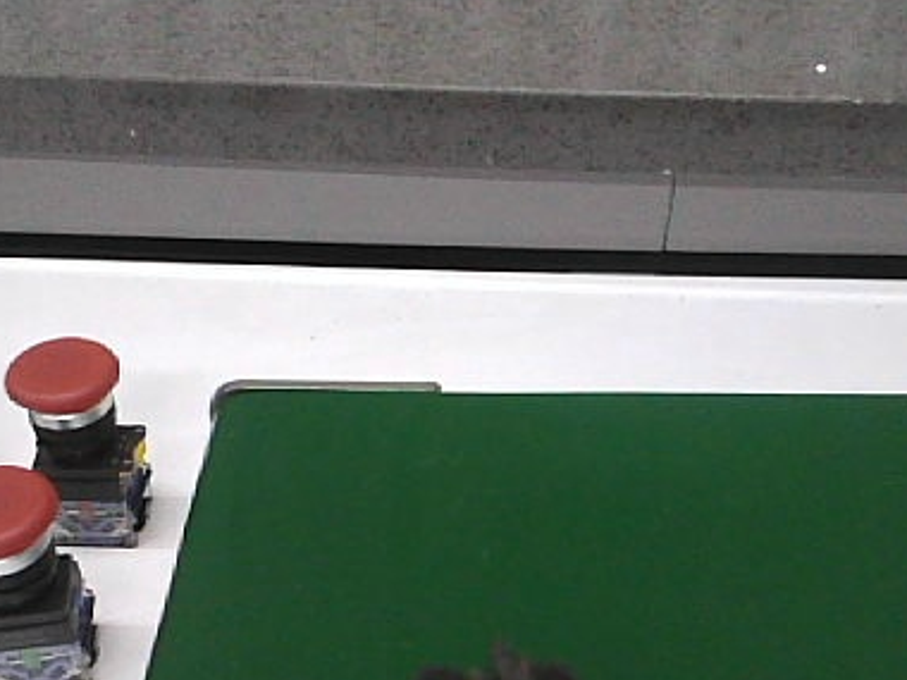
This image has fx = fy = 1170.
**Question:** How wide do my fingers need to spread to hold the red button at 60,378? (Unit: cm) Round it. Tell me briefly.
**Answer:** To grasp the red button at 60,378, the gripper must open about 4 centimetres.

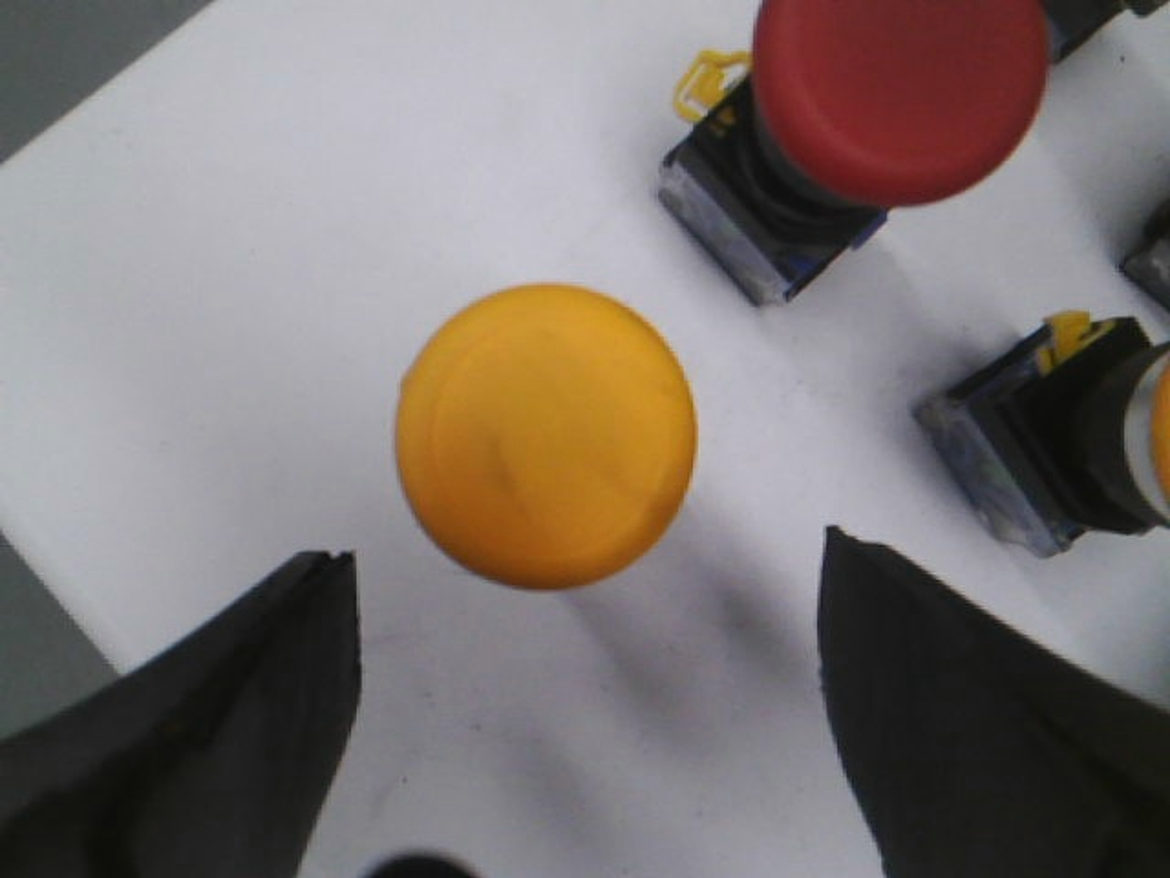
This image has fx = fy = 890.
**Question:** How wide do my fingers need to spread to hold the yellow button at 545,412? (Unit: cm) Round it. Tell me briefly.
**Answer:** To grasp the yellow button at 545,412, the gripper must open about 4 centimetres.

